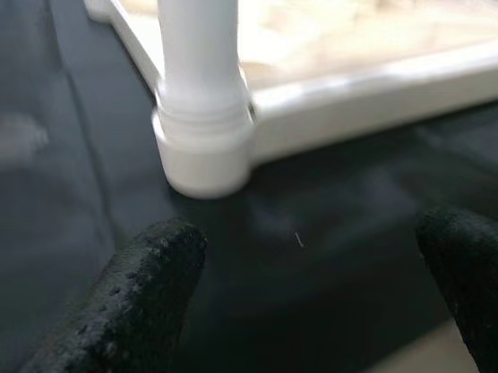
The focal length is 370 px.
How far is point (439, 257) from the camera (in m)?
0.09
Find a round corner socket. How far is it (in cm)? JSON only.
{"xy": [206, 163], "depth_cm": 19.2}
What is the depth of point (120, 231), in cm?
18.7
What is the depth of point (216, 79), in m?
0.17
